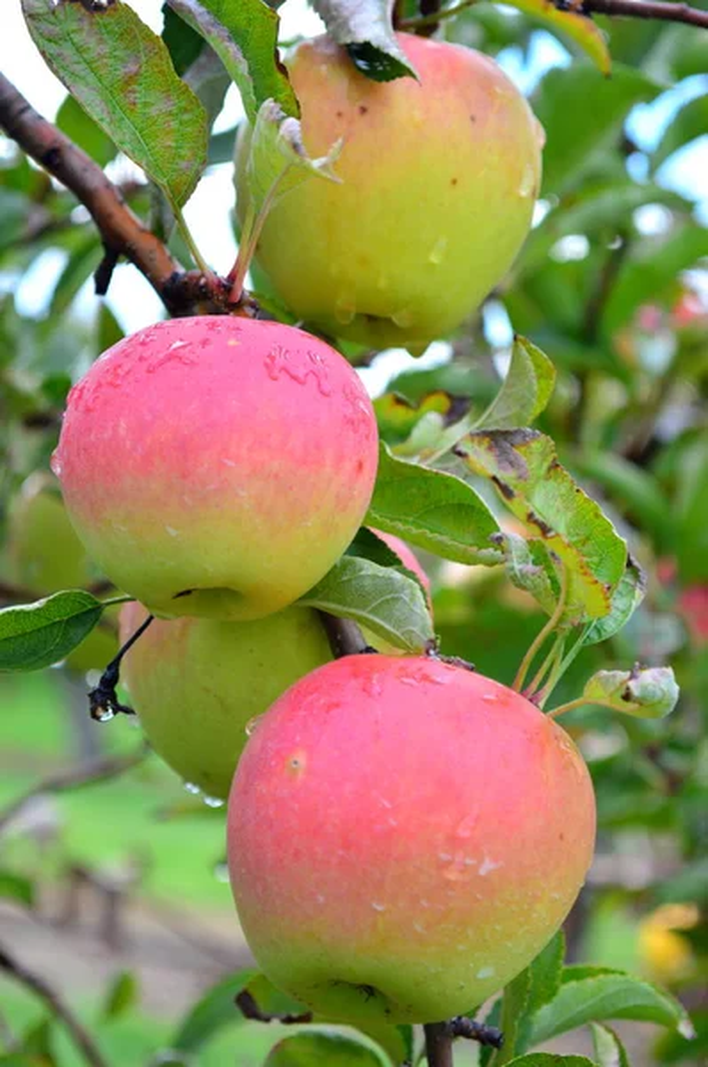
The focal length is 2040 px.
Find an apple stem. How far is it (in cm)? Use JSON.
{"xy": [111, 680], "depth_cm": 46.0}
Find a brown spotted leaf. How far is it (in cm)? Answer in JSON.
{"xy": [552, 513], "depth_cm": 45.5}
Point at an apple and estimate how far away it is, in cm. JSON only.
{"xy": [406, 838], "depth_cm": 41.6}
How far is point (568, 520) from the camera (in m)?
0.456
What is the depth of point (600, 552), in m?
0.458
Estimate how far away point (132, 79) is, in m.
0.459
